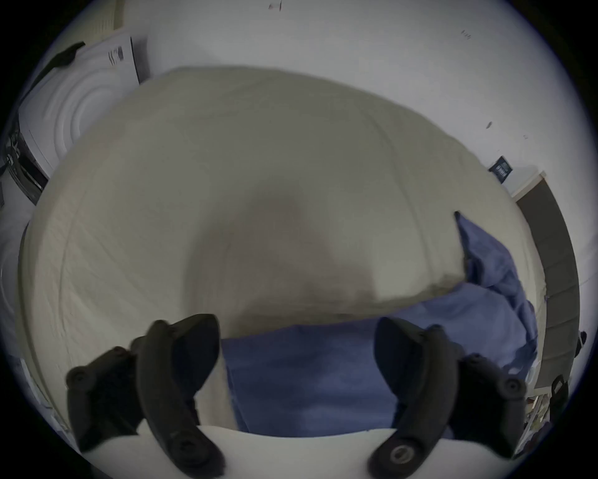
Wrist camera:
Query: More than 10 inches between the camera and point [280, 160]? (Y/N)
Result: N
Query: Say the depth of point [420, 146]. Reply in plain English.
Result: Maybe 11.1 inches.
Query: From where this photo was taken, how far away is point [260, 159]? Reply in plain English.
Result: About 6.9 inches from the camera.
Query: Range to point [342, 279]? Reply in plain English.
Result: That's 5.5 inches.
Query: What's the straight distance from point [260, 159] over to point [280, 160]? Reply in plain English.
Result: Around 0.9 inches.
Query: How far into the scene is point [256, 282], counting from the camera? Reply in plain English.
Result: Roughly 5.0 inches from the viewpoint.
Query: Tell me: point [411, 247] or point [175, 274], which is nearer the camera? Reply in plain English.
Result: The nearer one is point [175, 274].
